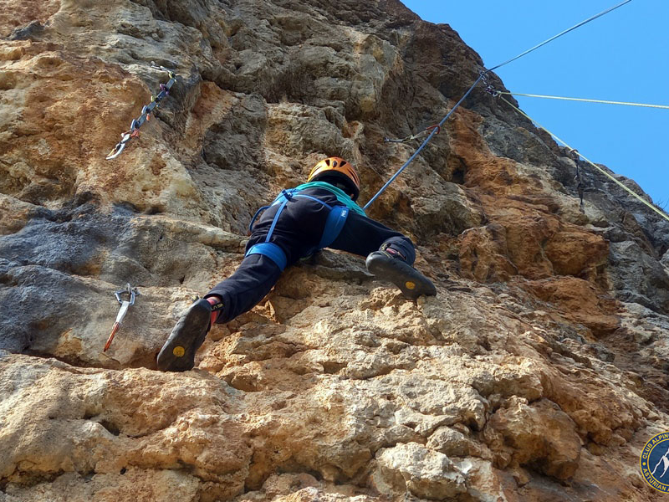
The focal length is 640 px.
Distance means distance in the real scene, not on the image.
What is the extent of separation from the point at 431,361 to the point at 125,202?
207 cm

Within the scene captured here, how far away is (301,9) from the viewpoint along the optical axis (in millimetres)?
7649

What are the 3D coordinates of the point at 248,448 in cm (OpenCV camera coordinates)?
(-33, 76, 249)

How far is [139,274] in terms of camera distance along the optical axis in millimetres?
3535

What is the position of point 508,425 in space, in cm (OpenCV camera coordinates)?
(74, 74, 273)

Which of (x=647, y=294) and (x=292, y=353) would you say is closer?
(x=292, y=353)

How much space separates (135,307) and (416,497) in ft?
5.45

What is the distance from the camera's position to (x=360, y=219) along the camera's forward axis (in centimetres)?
385

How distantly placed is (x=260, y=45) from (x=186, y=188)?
3.18 m

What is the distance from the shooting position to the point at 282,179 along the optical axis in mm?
5160

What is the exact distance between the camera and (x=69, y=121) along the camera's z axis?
13.9ft

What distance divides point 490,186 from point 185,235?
369 cm

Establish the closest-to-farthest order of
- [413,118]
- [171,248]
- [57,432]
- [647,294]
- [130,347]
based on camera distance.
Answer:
[57,432] < [130,347] < [171,248] < [647,294] < [413,118]

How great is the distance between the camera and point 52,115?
4.22m

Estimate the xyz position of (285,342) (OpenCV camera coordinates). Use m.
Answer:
(-0.24, 0.45, 3.16)

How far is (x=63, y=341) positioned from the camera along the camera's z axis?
2.95 metres

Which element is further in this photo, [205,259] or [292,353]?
[205,259]

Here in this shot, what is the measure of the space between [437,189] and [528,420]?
352 cm

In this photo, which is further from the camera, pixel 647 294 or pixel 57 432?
pixel 647 294

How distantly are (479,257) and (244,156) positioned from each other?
82.2 inches

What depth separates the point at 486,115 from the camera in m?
7.84

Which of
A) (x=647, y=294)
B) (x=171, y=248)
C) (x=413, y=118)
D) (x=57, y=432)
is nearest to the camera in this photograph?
(x=57, y=432)

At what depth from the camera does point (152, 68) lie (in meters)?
4.93
